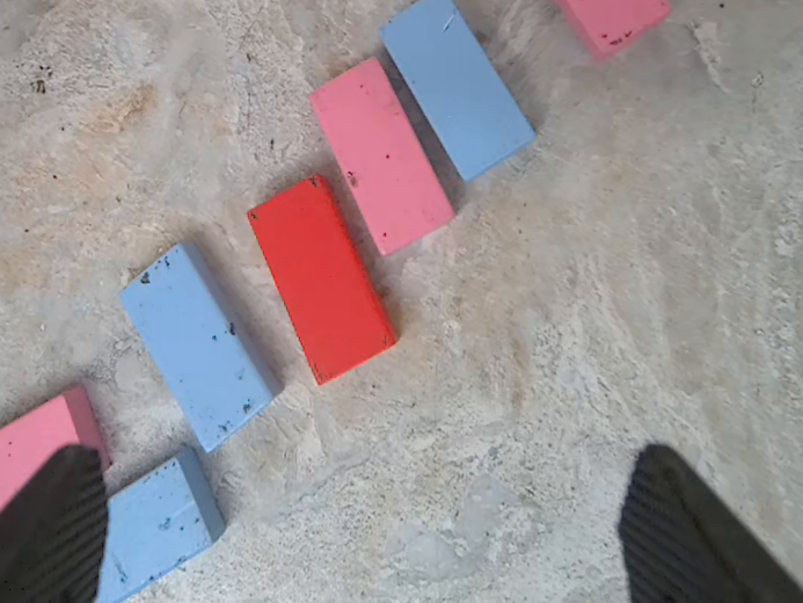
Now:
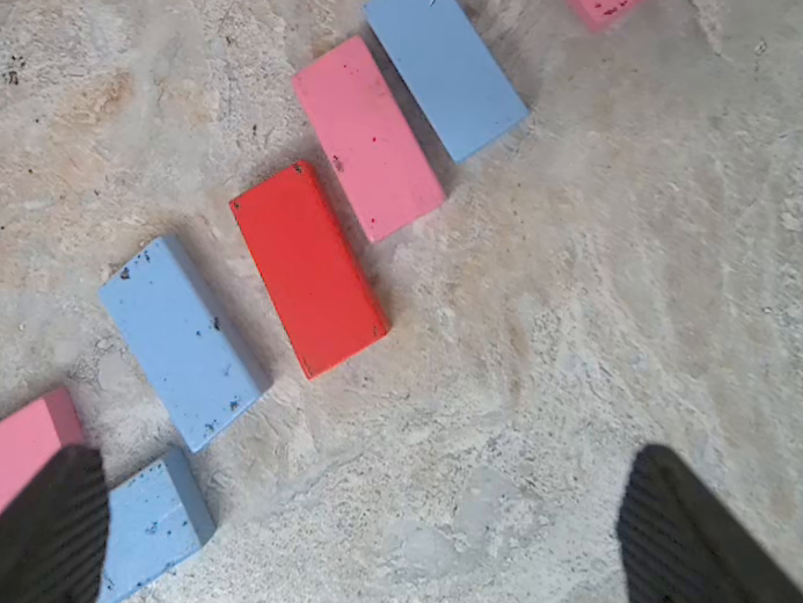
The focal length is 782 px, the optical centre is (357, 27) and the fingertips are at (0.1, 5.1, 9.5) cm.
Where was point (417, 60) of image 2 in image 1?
[430, 82]
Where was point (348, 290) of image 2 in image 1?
[359, 300]
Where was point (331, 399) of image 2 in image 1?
[340, 405]
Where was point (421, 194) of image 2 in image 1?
[431, 210]
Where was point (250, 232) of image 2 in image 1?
[266, 242]
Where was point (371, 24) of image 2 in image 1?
[386, 47]
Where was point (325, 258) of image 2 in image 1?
[337, 269]
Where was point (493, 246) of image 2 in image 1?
[498, 262]
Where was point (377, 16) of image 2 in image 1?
[392, 39]
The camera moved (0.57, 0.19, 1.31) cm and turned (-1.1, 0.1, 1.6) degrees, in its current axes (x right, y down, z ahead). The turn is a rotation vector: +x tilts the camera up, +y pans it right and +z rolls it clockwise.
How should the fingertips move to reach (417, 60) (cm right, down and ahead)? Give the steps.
In image 1: (430, 82)
Lens distortion: small
Without the rotation = (430, 82) rotated by (1.1, -0.1, -1.6) degrees = (430, 65)
Shift in x = 430 - 417 = 13 px
Pixels from centre = 430 - 357 = 73 px
Depth = (focal length · move right - pixels from centre · move ahead) / shift = (782 · 0.57 - 73 · 1.31) / 13 = (445.74 - 95.63) / 13 = 350.11 / 13 = 26.9 cm
Right of the camera = (x - centre x) · depth / focal length = (417 - 357) · 26.9 / 782 = 2.1 cm
Down from the camera = (y - centre y) · depth / focal length = (60 - 27) · 26.9 / 782 = 1.1 cm
Offset = (right, down, depth) - fingertips = (2.1, 1.1, 26.9) - (0.1, 5.1, 9.5) = (2.0, -4.0, 17.4) cm
Between the fingers? no
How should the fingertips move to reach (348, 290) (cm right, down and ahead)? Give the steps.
In image 1: (359, 300)
Lens distortion: small
Without the rotation = (359, 300) rotated by (1.1, -0.1, -1.6) degrees = (365, 283)
Shift in x = 365 - 348 = 17 px
Pixels from centre = 365 - 357 = 8 px
Depth = (focal length · move right - pixels from centre · move ahead) / shift = (782 · 0.57 - 8 · 1.31) / 17 = (445.74 - 10.48) / 17 = 435.26 / 17 = 25.6 cm
Right of the camera ≈ -0.3 cm
Down from the camera ≈ 8.0 cm
Offset = (right, down, depth) - fingertips = (-0.3, 8.0, 25.6) - (0.1, 5.1, 9.5) = (-0.4, 2.9, 16.1) cm
Between the fingers? no
